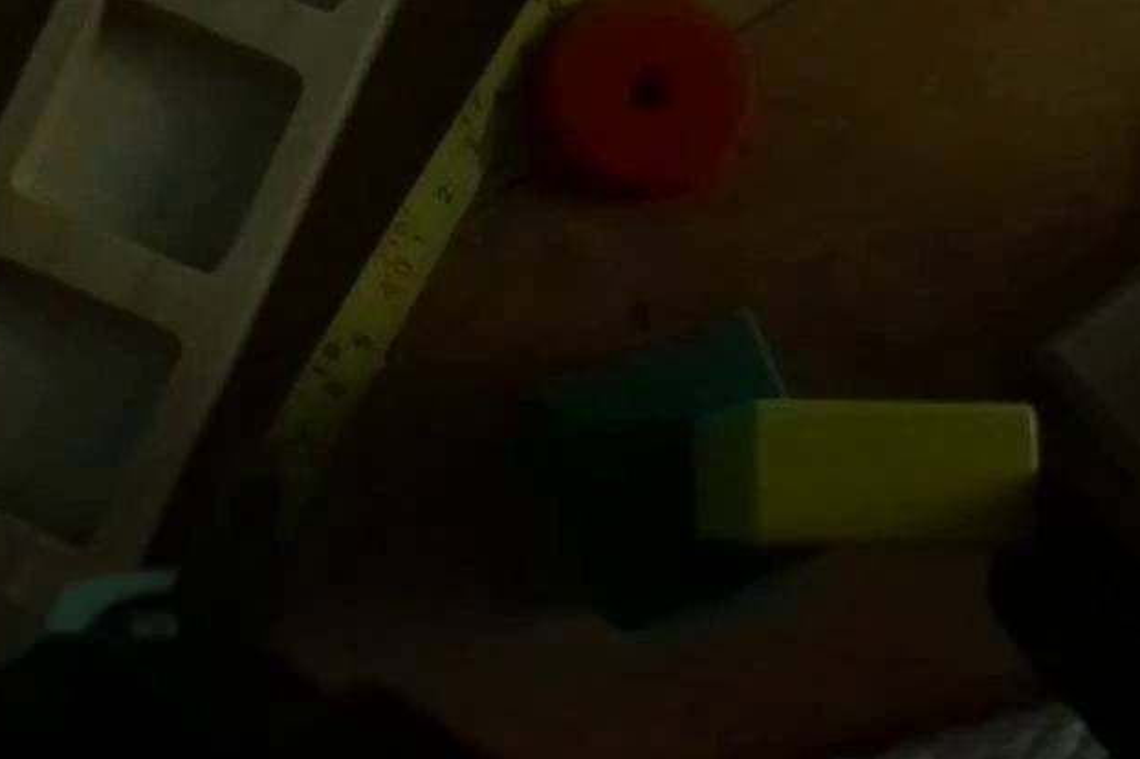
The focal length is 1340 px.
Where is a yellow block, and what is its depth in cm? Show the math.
Pixel: (822, 473)
Opposite edges: (697, 472), (1036, 472)
Size in pixels = 1036 - 697 = 339 px
True size ≈ 3.8 cm
Distance from the camera = focal length × true size / size in pixels = 1340 × 3.8 / 339 = 15.0 cm
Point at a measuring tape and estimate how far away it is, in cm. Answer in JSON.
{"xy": [350, 354], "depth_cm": 23.6}
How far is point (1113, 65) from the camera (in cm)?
24.8
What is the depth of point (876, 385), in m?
0.240
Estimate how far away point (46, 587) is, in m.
0.223
